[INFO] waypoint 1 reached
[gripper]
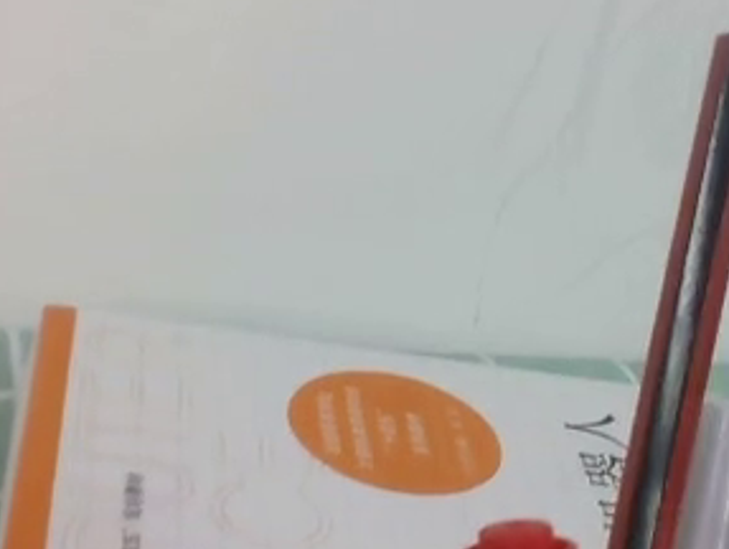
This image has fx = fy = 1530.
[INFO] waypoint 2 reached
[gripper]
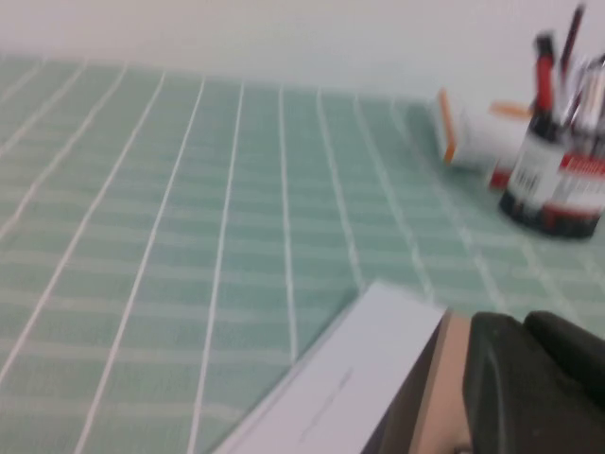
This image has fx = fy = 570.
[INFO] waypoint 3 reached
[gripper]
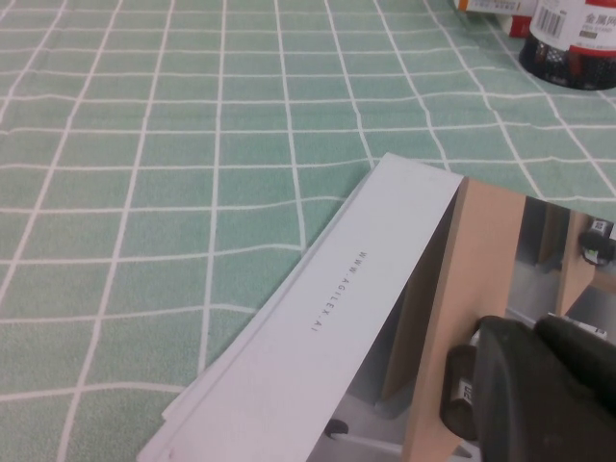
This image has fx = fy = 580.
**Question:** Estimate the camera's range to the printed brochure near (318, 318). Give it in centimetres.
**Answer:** 26.9 centimetres

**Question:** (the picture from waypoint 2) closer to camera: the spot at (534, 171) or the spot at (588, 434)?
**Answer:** the spot at (588, 434)

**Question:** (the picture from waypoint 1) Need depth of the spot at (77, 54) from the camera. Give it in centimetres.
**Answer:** 39.9 centimetres

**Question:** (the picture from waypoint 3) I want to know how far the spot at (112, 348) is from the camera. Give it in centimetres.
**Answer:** 25.9 centimetres

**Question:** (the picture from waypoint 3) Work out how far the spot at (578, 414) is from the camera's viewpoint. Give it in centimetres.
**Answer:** 7.7 centimetres

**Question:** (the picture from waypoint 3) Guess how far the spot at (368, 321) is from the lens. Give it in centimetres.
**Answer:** 26.7 centimetres

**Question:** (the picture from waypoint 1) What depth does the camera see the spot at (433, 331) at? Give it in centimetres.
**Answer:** 47.6 centimetres

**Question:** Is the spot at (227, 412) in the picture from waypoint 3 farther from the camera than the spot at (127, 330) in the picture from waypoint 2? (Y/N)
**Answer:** N

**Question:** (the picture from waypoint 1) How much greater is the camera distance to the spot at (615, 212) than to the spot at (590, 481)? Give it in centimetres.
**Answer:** 10.3 centimetres

